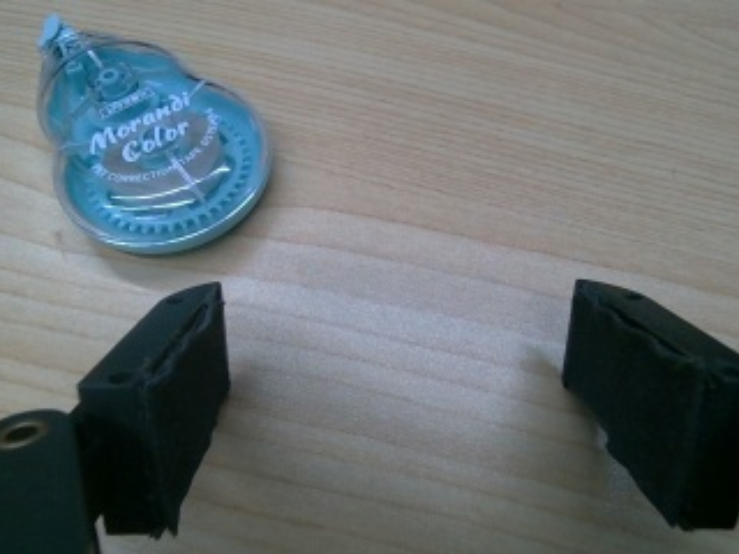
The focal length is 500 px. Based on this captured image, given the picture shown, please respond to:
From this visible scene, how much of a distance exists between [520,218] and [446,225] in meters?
0.02

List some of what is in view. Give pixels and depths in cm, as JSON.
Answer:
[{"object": "dispenser", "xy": [158, 162], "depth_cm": 11.7}]

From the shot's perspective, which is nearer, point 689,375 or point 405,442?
point 689,375

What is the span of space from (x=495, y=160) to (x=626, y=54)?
6.7 cm

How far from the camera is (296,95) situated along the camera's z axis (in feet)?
0.50

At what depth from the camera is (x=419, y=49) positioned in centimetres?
16.3

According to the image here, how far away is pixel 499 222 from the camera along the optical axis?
131mm

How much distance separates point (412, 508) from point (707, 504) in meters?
0.05

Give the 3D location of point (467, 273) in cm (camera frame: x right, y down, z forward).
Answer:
(2.4, -0.1, 12.3)

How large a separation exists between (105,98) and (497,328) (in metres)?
0.12

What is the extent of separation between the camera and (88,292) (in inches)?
4.60

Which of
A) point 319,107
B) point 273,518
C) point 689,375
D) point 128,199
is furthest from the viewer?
point 319,107

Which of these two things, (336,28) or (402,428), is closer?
(402,428)

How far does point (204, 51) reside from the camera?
160mm

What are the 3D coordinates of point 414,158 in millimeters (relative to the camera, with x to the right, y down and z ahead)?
(12, -33, 140)

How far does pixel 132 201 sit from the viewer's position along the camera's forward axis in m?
0.12

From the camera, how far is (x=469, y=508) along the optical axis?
98mm

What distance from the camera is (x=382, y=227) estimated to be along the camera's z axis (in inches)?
5.06
